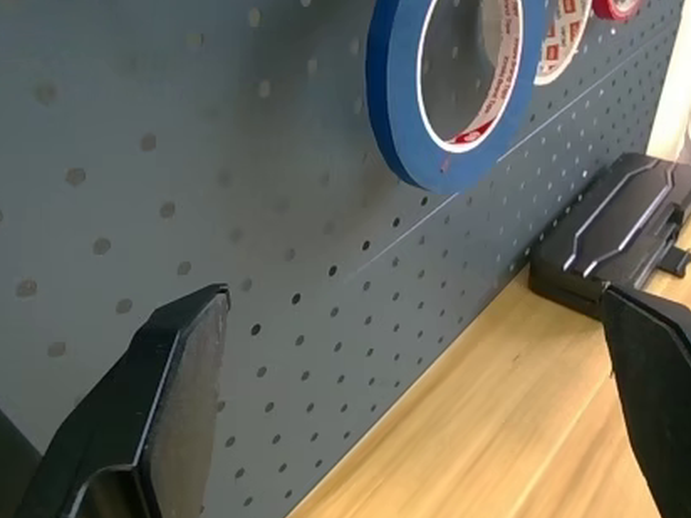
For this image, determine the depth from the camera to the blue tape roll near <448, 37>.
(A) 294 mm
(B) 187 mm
(A)

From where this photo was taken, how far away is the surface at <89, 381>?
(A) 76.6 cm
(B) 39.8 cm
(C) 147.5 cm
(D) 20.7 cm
(D)

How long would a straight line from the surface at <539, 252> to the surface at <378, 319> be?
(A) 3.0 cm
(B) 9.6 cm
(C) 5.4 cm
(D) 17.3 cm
(D)

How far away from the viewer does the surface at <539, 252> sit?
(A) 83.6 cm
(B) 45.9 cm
(B)

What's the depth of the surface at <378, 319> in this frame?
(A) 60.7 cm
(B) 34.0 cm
(B)

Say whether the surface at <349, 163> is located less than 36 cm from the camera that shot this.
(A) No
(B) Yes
(B)

